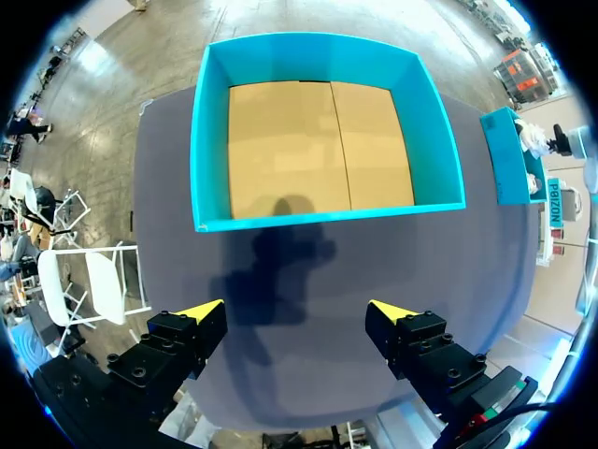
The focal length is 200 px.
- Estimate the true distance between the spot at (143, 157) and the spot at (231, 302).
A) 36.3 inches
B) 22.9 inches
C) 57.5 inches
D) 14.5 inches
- D
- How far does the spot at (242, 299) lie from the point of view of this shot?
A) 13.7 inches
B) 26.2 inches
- A
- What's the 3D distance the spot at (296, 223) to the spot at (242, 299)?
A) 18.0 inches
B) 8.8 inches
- B
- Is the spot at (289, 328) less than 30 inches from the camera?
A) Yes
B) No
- A
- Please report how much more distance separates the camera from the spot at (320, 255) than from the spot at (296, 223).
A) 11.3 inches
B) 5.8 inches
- B
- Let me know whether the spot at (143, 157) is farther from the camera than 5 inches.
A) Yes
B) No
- A
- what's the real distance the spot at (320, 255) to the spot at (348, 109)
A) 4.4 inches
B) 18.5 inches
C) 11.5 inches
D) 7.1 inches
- C
